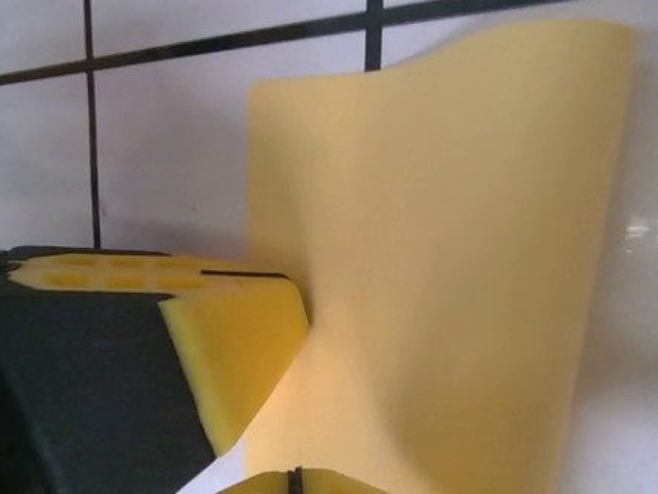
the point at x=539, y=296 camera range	0.12 metres
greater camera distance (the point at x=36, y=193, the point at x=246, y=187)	the point at x=36, y=193
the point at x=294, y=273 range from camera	0.15 metres
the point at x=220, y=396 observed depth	0.11 metres
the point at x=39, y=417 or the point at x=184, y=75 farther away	the point at x=184, y=75
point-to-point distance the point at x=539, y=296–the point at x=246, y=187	0.08 metres
